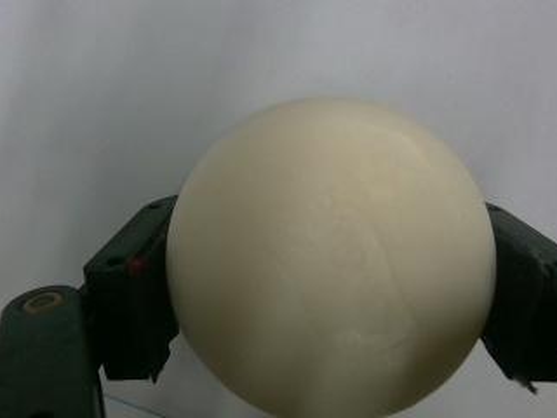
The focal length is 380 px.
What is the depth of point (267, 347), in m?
0.069
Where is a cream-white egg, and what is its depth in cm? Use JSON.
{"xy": [331, 258], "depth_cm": 6.7}
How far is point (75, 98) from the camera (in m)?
0.102
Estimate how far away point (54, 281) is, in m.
0.109
